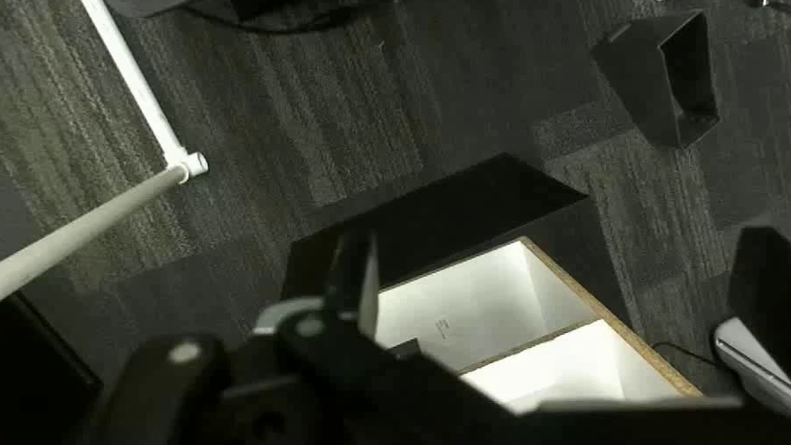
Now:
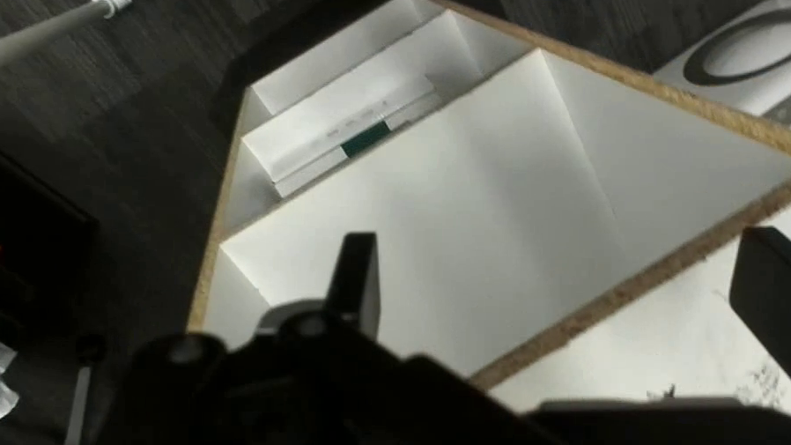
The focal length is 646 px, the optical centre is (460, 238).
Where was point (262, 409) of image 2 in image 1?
on the gripper
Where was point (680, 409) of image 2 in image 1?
on the gripper
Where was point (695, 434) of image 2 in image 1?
on the gripper
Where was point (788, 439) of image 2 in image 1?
on the gripper
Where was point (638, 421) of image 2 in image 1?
on the gripper
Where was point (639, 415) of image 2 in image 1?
on the gripper
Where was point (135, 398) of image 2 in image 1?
on the gripper
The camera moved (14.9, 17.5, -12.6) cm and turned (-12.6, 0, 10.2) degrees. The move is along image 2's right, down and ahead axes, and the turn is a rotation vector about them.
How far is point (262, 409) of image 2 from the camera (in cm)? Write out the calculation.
In image 1: it moves with the camera, so can't triangulate
Estimated depth ≈ 11.1 cm
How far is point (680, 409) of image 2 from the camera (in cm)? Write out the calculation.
In image 1: it moves with the camera, so can't triangulate
Estimated depth ≈ 9.5 cm
